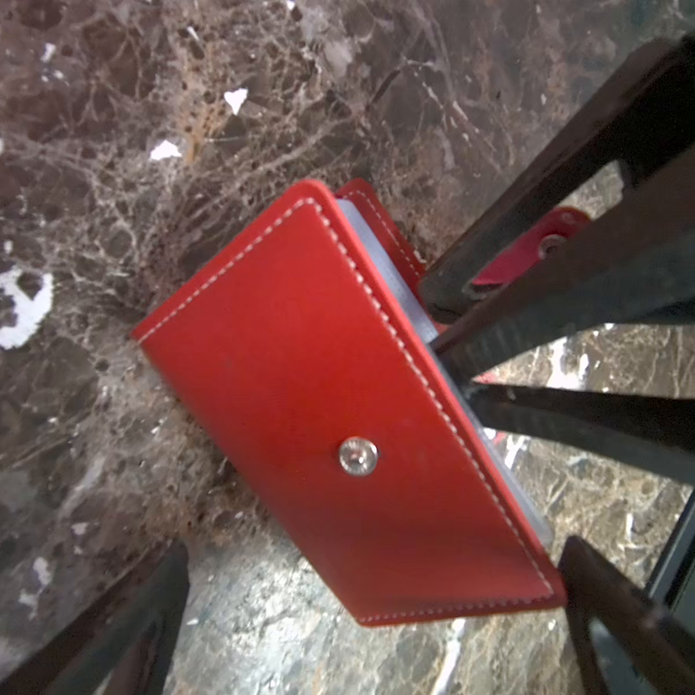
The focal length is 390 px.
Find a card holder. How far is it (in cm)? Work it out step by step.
Pixel: (305, 391)
Opposite edges: (233, 240), (521, 612)
Span in pixels = sqrt((521 - 233)^2 + (612 - 240)^2) = 470 px
True span: about 10.5 cm
Distance from the camera = focal length * true span / span in pixels = 390 * 10.5 / 470 = 8.7 cm
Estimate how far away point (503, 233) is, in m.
0.104
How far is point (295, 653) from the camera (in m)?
0.126
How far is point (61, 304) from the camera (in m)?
0.109
